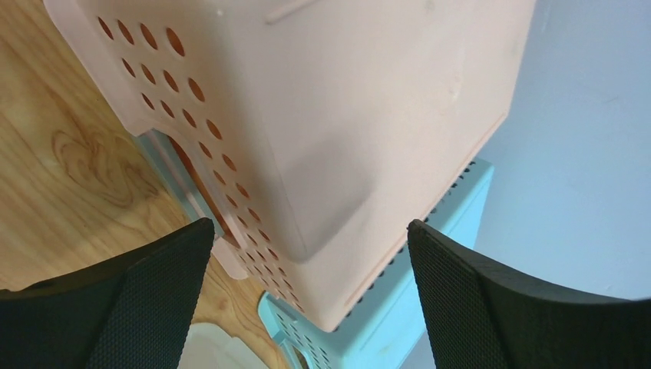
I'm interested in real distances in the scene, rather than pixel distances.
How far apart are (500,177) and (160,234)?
39.9cm

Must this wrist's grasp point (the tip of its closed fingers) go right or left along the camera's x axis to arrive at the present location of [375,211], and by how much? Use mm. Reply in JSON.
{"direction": "right", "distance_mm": 35}

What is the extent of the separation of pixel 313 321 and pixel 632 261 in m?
0.400

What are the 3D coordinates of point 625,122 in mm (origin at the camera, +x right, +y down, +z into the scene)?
(275, -54, 297)

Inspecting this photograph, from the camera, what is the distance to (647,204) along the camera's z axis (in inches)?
12.89

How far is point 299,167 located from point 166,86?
0.053 meters

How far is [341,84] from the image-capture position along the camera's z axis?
0.119 meters

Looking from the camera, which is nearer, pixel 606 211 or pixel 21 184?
pixel 21 184

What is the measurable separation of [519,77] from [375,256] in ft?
0.853

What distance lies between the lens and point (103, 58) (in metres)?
0.128

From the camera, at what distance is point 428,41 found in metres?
0.151

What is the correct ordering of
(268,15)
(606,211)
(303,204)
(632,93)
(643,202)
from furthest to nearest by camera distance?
(606,211)
(643,202)
(632,93)
(303,204)
(268,15)

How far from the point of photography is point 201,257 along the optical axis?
135 mm

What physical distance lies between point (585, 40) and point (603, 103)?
6.2cm

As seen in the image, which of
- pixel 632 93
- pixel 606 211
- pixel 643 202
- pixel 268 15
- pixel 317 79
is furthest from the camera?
pixel 606 211

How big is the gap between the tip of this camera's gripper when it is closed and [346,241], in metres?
0.030

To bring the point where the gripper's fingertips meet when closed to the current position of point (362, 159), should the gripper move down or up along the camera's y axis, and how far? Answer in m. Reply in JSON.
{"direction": "up", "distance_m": 0.030}

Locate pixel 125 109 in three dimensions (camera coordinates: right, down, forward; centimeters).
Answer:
(-8.6, -3.2, 14.2)

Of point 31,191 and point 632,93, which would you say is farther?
point 632,93

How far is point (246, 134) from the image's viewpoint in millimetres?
102

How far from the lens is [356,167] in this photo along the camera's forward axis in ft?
0.486

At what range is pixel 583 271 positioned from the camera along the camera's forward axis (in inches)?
16.71

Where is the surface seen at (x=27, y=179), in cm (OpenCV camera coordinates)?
(-11.7, -0.1, 12.9)

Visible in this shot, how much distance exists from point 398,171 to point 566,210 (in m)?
0.325

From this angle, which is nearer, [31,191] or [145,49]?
[145,49]

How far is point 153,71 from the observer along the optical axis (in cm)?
11.2

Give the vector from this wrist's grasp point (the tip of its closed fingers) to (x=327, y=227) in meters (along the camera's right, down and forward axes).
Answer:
(0.008, 0.001, 0.002)
